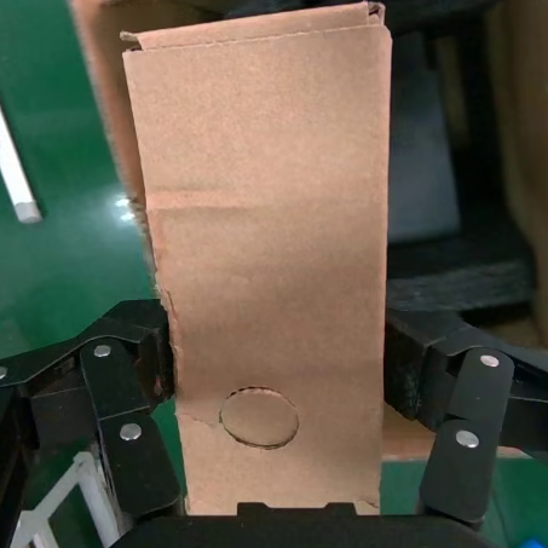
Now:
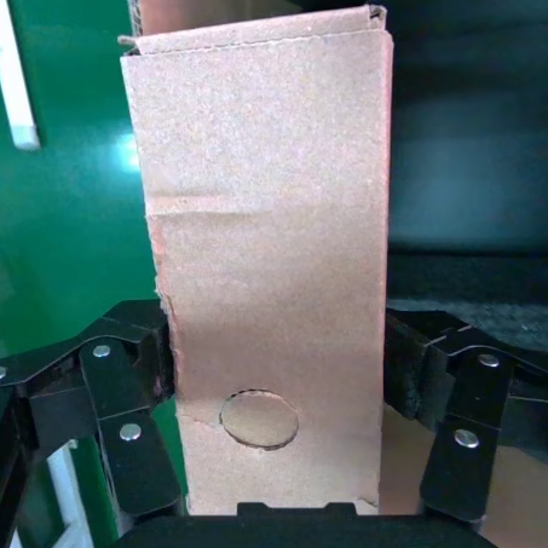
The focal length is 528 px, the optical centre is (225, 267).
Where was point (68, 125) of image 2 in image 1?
[65, 196]
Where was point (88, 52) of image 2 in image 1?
[73, 130]
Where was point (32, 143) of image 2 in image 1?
[34, 216]
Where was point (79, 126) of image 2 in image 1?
[73, 195]
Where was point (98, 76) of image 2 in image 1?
[85, 149]
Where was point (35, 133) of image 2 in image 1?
[36, 207]
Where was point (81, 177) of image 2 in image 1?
[82, 239]
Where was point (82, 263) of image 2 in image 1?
[94, 316]
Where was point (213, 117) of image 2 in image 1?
moved
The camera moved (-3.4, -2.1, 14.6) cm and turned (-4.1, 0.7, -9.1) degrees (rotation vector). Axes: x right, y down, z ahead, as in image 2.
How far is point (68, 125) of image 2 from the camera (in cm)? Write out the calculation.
Match in image 1: (65, 196)
Lens distortion: small
With the camera's turn undone = (65, 196) rotated by (4.1, -0.7, 9.1) degrees = (72, 131)
Disparity in y = 131 - 125 = 6 px, too small to triangulate
Depth by eye ≈ 147.0 cm
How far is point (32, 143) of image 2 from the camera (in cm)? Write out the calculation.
Match in image 1: (34, 216)
Lens distortion: small
With the camera's turn undone = (34, 216) rotated by (4.1, -0.7, 9.1) degrees = (38, 147)
Disparity in x = 38 - 32 = 6 px, too small to triangulate
Depth by eye ≈ 152.3 cm
